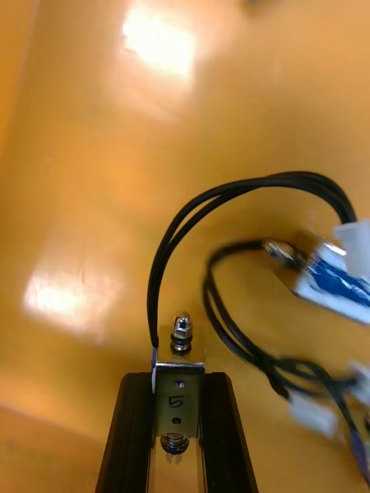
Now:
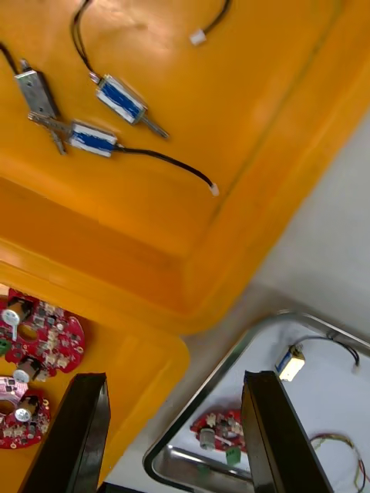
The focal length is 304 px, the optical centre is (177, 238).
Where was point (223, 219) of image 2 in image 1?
out of view
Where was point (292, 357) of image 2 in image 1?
out of view
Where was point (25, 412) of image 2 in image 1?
out of view
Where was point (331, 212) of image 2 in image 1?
out of view
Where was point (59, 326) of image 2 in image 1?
out of view
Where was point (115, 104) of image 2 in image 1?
out of view
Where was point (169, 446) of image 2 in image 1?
out of view
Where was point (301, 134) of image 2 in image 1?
out of view
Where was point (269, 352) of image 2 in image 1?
out of view
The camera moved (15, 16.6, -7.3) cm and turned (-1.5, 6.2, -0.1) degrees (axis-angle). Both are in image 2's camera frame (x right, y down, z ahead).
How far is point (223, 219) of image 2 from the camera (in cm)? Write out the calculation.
Same point in image 1: out of view, so can't triangulate
Depth: about 22.1 cm
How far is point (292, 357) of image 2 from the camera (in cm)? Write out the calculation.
Same point in image 1: out of view, so can't triangulate
Depth: about 27.3 cm
